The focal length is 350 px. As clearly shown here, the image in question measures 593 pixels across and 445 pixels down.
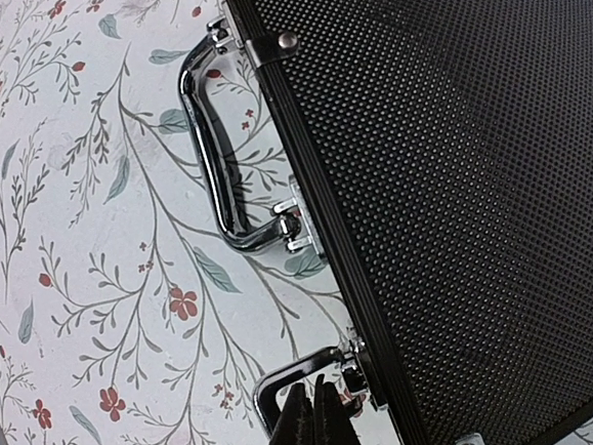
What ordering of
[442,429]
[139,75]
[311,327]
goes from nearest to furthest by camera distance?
[442,429], [311,327], [139,75]

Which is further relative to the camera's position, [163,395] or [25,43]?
[25,43]

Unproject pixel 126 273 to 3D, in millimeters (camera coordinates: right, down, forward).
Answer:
(-84, 25, 158)

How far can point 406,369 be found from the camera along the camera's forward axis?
0.265 ft

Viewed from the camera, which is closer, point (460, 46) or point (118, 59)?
point (460, 46)

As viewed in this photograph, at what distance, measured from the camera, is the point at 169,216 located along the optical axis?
15.9cm

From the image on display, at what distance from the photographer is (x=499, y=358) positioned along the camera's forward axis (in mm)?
78

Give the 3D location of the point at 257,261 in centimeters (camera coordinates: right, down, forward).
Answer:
(-1.7, 1.7, 15.2)

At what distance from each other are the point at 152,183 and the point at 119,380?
0.103 metres

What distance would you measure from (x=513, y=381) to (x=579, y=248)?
0.043 metres

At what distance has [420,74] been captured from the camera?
0.091 m

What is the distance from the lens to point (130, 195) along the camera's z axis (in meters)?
0.163

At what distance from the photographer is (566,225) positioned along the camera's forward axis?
0.081 meters

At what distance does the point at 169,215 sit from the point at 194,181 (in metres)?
0.020

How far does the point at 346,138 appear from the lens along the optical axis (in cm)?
9.0

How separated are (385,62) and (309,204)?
0.048 meters

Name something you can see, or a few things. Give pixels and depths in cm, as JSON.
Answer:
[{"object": "silver latch", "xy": [292, 378], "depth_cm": 9.7}, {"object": "handle", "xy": [210, 148], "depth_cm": 15.1}]

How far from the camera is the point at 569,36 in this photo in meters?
0.089
